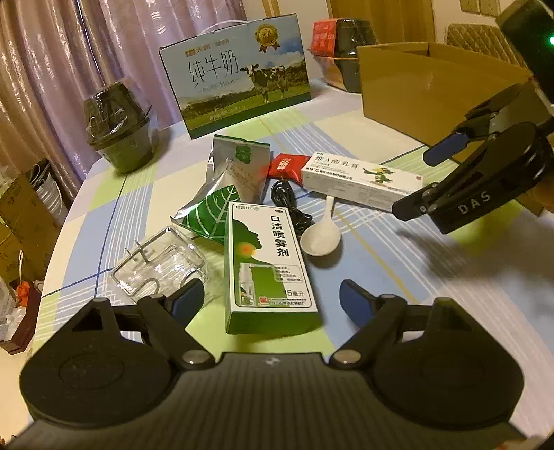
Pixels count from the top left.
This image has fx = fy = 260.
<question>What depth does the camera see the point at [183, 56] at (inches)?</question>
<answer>15.0 in</answer>
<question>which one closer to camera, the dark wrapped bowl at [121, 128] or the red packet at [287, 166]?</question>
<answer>The red packet</answer>
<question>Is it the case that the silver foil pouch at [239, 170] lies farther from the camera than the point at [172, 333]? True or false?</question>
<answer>True</answer>
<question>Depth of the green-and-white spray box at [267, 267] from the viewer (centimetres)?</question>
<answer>17.8 cm</answer>
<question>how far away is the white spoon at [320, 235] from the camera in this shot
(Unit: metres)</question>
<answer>0.236 m</answer>
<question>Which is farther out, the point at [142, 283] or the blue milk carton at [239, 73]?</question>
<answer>The blue milk carton at [239, 73]</answer>
